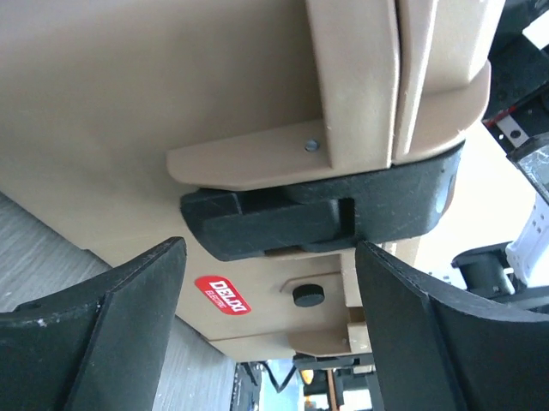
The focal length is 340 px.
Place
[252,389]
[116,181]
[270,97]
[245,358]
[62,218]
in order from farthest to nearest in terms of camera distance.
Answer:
[252,389], [245,358], [62,218], [116,181], [270,97]

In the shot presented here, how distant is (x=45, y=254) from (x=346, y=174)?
0.546 feet

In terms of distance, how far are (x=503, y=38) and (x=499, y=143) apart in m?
0.067

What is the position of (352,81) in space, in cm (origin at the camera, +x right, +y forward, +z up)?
(1.9, 8.4, 3.1)

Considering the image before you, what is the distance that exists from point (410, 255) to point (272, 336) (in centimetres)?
19.7

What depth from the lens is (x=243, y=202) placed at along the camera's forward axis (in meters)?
0.124

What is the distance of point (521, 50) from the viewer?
216 mm

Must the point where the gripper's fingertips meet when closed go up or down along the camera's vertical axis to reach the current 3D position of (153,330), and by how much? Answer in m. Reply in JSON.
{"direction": "down", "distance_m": 0.023}

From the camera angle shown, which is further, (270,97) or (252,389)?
(252,389)

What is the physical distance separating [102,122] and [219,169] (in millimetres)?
43

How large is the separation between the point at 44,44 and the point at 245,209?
7.9cm

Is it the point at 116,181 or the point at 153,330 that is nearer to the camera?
the point at 153,330

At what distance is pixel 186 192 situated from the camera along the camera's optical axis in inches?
5.57

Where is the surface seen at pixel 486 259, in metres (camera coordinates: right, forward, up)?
(0.320, 0.504, -0.078)

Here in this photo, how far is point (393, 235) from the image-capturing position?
0.134 m

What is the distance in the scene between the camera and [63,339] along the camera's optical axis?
6.2 centimetres

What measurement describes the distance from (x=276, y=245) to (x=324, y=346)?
197mm

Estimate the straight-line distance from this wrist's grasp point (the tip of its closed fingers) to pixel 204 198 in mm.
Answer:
42

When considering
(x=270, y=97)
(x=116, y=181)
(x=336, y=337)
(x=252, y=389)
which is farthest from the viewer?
(x=252, y=389)

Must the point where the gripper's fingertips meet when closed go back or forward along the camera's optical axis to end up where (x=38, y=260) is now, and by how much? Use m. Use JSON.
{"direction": "forward", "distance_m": 0.024}

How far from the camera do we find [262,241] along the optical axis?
135mm

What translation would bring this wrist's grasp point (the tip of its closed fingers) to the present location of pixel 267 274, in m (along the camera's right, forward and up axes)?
(-0.003, 0.063, -0.026)

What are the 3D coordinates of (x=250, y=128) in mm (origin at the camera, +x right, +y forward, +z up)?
(-9, 115, 27)

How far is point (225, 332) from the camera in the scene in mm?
313

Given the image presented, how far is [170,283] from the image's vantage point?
12.6 centimetres

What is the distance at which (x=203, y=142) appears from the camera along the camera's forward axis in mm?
120
